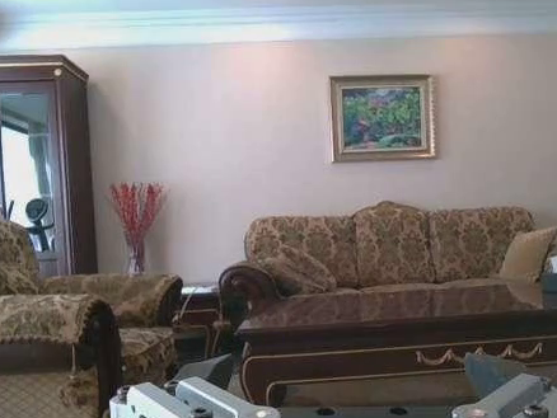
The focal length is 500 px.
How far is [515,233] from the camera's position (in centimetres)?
328.8

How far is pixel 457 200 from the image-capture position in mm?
3634

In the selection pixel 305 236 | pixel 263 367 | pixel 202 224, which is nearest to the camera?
pixel 263 367

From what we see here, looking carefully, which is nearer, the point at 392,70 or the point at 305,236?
the point at 305,236

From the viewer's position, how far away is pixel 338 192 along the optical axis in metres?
3.67

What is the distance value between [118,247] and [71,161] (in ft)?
2.19

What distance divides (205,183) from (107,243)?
819 millimetres

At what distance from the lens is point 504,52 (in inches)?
145.65

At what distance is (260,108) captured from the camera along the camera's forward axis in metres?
3.73

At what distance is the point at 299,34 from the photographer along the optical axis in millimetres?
3756

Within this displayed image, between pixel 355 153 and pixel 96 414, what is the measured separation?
268.0 cm

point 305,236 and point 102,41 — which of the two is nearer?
point 305,236

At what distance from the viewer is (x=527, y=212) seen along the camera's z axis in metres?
3.35

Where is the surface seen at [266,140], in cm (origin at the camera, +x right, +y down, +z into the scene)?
(-8.0, -49.5, 371.7)

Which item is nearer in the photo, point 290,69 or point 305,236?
point 305,236

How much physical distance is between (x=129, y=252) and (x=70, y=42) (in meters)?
1.55

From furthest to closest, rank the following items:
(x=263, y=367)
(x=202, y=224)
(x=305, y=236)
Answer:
(x=202, y=224)
(x=305, y=236)
(x=263, y=367)

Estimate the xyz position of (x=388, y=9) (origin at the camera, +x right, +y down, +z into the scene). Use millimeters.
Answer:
(811, -1461, 3720)

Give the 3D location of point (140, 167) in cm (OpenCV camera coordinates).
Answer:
(-98.0, -29.5, 372.8)

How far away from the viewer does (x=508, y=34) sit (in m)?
3.71

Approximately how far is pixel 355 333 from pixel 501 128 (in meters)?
2.68

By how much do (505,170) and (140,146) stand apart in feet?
8.81

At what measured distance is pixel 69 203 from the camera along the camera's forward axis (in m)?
3.34
